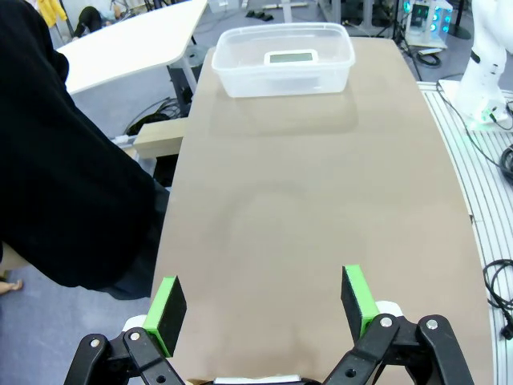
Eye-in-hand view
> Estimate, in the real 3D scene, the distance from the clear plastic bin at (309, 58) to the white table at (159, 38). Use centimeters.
65.1
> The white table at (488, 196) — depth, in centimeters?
60.7
